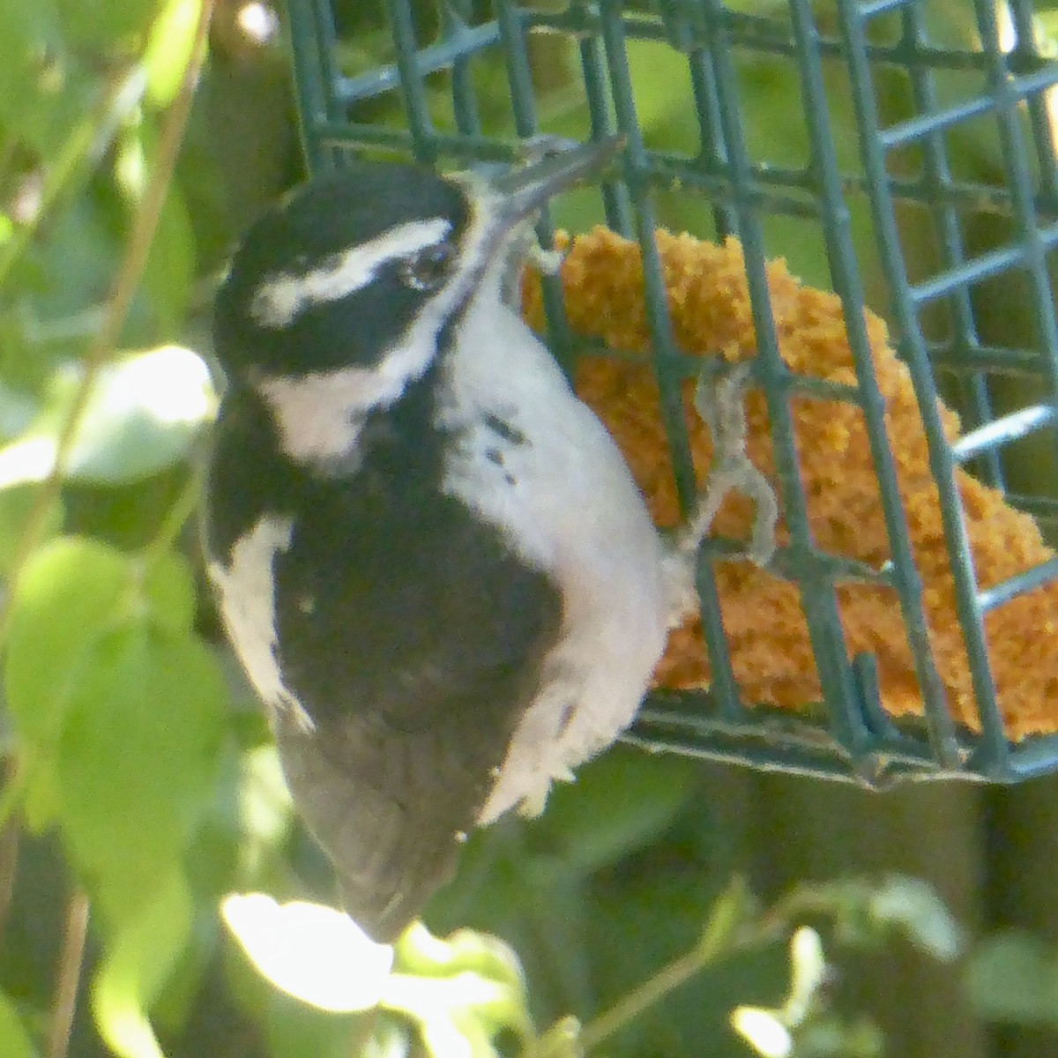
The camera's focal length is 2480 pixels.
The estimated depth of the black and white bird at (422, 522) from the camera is 16.5 inches.
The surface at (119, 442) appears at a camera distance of 17.0 inches.
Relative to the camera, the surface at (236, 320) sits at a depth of 16.3 inches.
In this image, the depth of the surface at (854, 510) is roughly 16.6 inches.
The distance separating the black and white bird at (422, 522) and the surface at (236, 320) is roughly 1.8 inches.
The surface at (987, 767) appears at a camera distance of 15.8 inches.
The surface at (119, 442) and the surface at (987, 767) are 6.2 inches apart.
